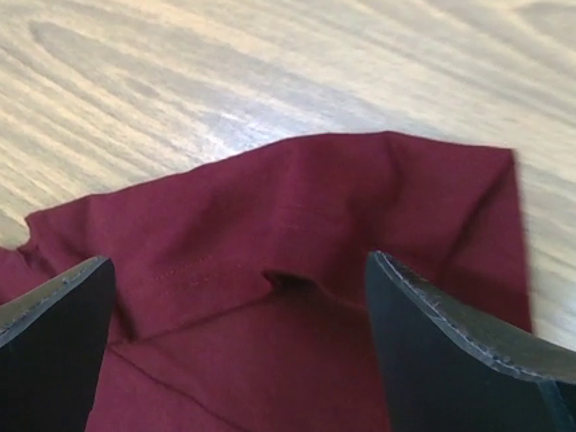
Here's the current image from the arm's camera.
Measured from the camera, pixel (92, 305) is 127 millimeters away.
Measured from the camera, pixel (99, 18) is 234 millimeters away.
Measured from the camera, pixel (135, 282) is 219 millimeters away.
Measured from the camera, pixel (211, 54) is 210 millimeters away.
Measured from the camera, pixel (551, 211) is 162 millimeters away.
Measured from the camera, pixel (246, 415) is 197 millimeters away.
